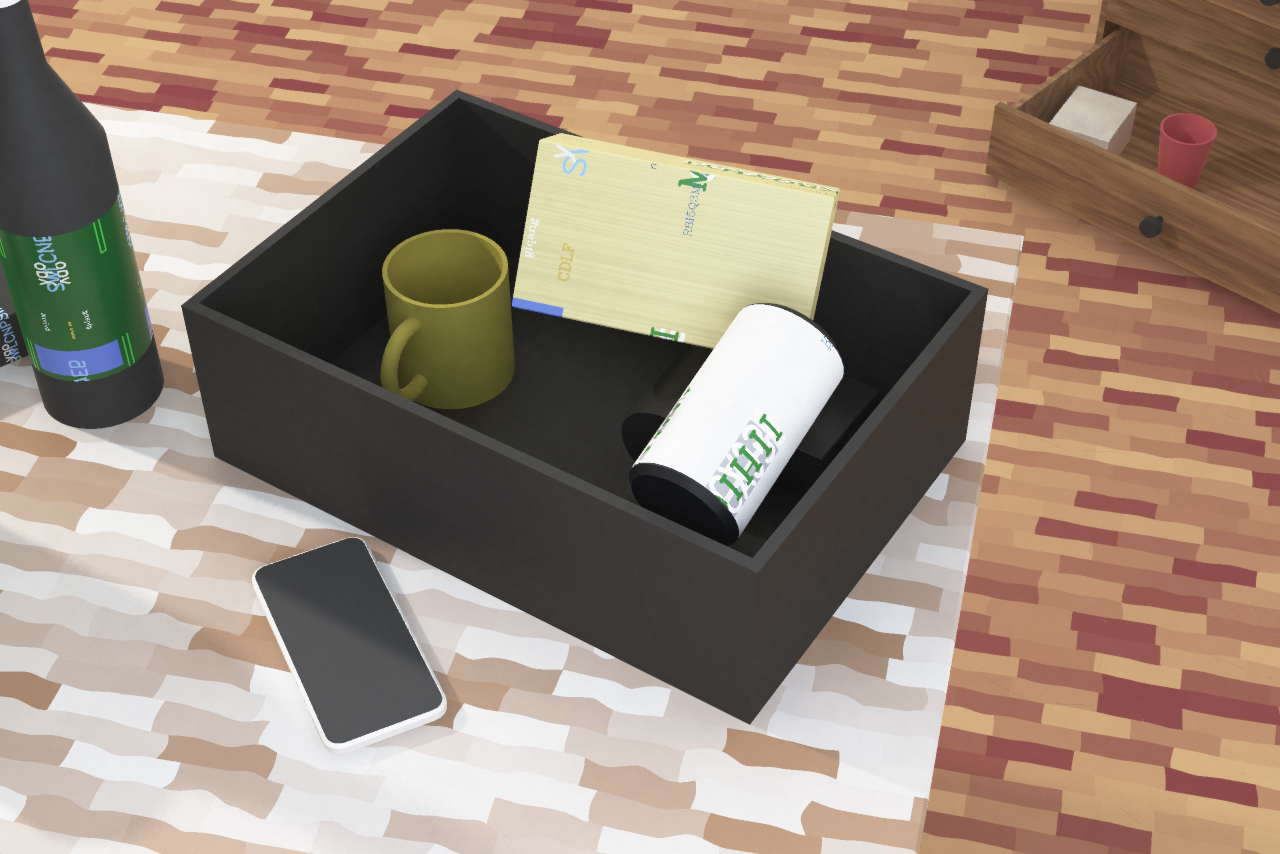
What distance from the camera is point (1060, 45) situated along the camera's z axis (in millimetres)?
2763

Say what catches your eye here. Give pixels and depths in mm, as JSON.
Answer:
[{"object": "phone", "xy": [348, 645], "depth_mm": 1056}, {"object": "box", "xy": [666, 240], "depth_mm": 1067}]

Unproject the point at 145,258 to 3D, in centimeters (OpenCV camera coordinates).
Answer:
(-33.9, -11.5, 131.9)

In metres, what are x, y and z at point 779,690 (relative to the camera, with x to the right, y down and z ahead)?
(0.075, 0.143, 1.042)

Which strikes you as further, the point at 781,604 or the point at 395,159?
the point at 395,159

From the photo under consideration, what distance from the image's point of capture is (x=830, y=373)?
1018 millimetres

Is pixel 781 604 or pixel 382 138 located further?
pixel 382 138

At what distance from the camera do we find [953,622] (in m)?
1.08

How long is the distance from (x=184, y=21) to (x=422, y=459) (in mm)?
1959

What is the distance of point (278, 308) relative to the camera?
3.818ft

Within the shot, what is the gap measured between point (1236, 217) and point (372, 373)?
4.545ft

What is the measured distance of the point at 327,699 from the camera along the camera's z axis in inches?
40.52

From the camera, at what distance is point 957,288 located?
43.46 inches

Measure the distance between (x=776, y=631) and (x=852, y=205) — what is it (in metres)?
1.55

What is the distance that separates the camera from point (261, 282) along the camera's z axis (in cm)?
113.9

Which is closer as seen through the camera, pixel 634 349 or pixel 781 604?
pixel 781 604

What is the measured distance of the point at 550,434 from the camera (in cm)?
118.5

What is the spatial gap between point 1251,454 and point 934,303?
3.788 feet
